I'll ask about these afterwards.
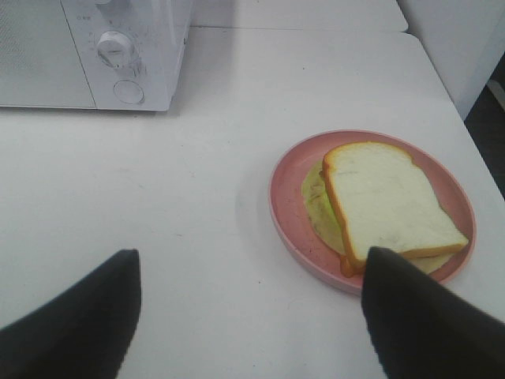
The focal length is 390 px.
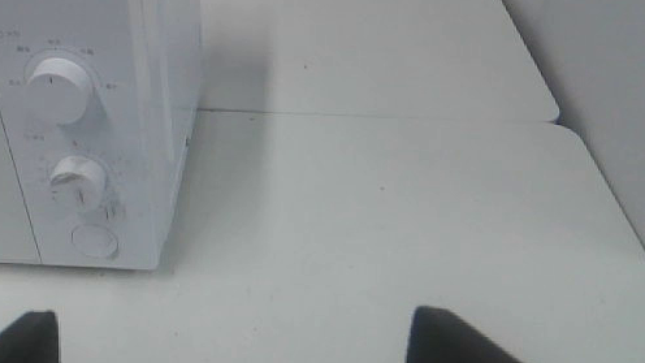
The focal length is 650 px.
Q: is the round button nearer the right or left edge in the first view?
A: Left.
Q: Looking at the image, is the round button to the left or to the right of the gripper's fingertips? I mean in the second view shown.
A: Left.
